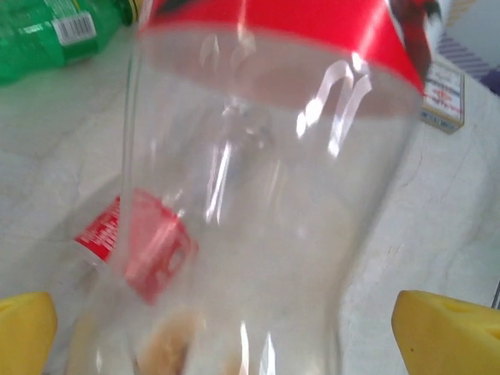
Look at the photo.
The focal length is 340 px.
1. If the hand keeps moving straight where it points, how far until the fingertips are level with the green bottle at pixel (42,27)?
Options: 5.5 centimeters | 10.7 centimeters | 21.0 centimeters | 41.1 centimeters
21.0 centimeters
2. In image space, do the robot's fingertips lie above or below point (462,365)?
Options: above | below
above
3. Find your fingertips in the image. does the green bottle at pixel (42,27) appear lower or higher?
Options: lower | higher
higher
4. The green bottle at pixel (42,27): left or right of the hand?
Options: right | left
left
